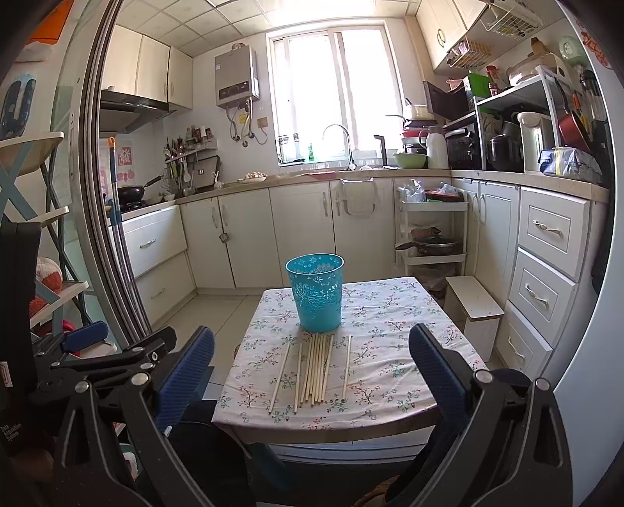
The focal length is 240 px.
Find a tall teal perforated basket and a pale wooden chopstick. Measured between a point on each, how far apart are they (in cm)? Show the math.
Tall teal perforated basket: pixel (315, 275), depth ≈ 48.3 cm
Pale wooden chopstick: pixel (289, 344), depth ≈ 51.4 cm
Difference across the image ≈ 16.8 cm
Depth difference = 51.4 - 48.3 = 3.1 cm
Straight-line distance = √(difference across the image² + depth difference²) = √(16.8² + 3.1²) = 17.1 cm
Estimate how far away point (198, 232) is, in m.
1.556
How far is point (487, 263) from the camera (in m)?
0.879
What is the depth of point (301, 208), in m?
1.411
